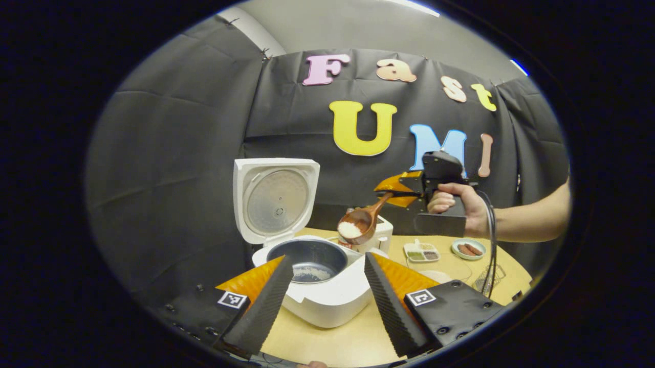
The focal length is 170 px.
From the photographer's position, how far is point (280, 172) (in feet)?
1.251

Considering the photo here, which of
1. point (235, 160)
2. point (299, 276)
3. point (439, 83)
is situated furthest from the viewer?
point (439, 83)

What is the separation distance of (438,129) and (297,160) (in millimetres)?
819

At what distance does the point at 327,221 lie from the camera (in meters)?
0.889

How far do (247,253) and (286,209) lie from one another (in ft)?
2.161

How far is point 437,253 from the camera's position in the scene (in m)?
0.600

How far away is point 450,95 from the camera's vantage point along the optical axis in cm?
64.4

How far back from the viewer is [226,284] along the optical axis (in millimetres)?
75

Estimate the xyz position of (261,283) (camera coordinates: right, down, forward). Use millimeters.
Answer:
(-46, 75, 88)

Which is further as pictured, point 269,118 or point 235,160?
point 269,118

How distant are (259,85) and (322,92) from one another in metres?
0.426

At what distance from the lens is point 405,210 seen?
81.7cm

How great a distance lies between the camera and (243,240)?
82.4 cm

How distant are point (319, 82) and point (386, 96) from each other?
39.3cm

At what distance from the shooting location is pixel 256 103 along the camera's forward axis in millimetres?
801

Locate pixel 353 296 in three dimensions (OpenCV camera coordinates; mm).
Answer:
(44, 221, 229)

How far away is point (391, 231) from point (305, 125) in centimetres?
71.6

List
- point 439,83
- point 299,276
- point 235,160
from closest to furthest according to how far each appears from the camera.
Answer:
point 235,160, point 299,276, point 439,83

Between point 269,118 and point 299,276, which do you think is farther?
point 269,118

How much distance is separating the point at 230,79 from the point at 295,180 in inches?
32.11

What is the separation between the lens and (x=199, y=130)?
51.6cm

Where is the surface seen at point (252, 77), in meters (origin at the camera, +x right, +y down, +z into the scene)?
(-0.490, -0.808, 0.731)

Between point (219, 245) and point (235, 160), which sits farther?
point (219, 245)
